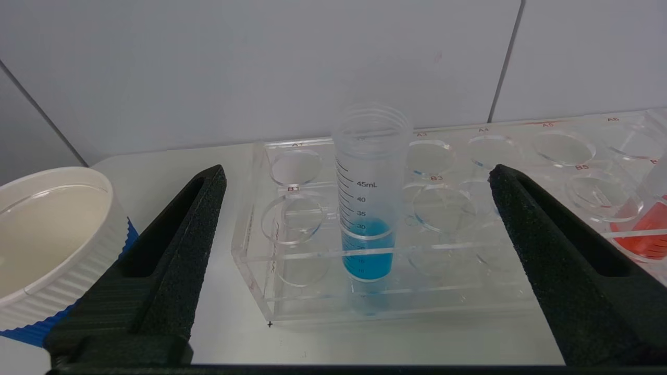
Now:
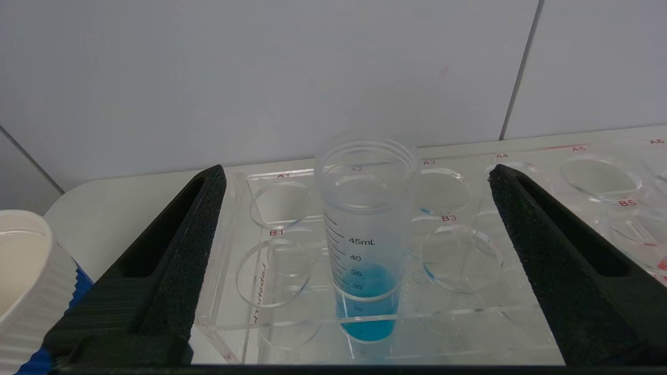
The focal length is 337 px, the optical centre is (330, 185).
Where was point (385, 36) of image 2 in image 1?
[385, 25]
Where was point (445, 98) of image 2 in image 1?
[438, 82]
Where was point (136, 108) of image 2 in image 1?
[158, 88]
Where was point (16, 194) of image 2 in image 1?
[42, 168]
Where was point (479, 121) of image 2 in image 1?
[469, 104]
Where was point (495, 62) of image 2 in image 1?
[484, 50]
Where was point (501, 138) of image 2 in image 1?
[489, 121]
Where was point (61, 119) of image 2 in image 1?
[88, 96]
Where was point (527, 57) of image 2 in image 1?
[512, 46]
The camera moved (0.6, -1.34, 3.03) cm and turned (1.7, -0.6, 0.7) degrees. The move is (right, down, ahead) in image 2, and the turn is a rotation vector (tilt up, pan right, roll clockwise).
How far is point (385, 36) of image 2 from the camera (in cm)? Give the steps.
Match in image 1: (385, 25)
Lens distortion: small
With the camera's turn undone = (385, 25) rotated by (-1.7, 0.6, -0.7) degrees = (386, 36)
Disparity in x = 386 - 385 = 1 px, too small to triangulate
Depth by eye ≈ 23.5 cm
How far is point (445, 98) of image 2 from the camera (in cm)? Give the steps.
Match in image 1: (438, 82)
Lens distortion: small
With the camera's turn undone = (438, 82) rotated by (-1.7, 0.6, -0.7) degrees = (440, 91)
Disparity in y = 91 - 98 = -7 px, too small to triangulate
Depth by eye ≈ 27.0 cm
